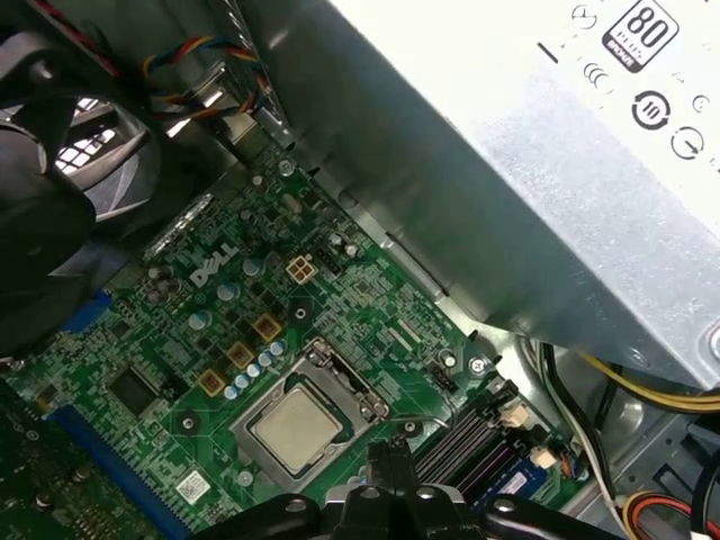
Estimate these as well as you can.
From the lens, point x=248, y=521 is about 0.096 meters away.
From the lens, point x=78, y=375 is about 0.213 meters away.
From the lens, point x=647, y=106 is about 0.075 meters away.
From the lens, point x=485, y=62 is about 0.075 meters away.
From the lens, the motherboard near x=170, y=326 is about 0.214 meters away.
